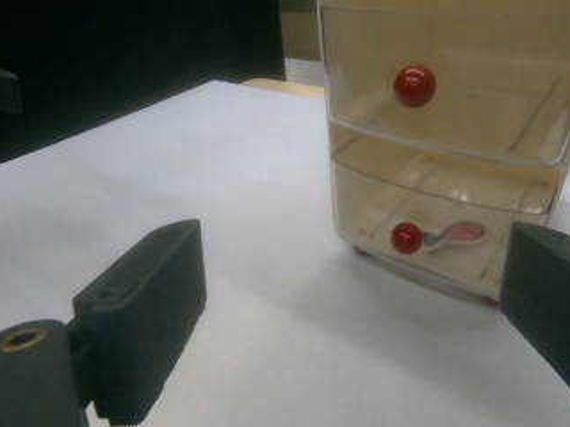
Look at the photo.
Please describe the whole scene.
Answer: A clear plastic drawer unit with round red knobs stands on a white surface, and a small colourful item is visible in its lower drawer. Dark gripper fingers reach in from the left and right sides. The background at the upper left is very dark.
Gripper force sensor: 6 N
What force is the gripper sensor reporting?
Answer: The gripper force sensor is reporting 6 N.
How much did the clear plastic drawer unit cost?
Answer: I can't tell the price of the drawer unit from this photo.
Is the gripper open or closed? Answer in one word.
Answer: Open
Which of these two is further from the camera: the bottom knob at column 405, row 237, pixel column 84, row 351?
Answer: The bottom knob at column 405, row 237.
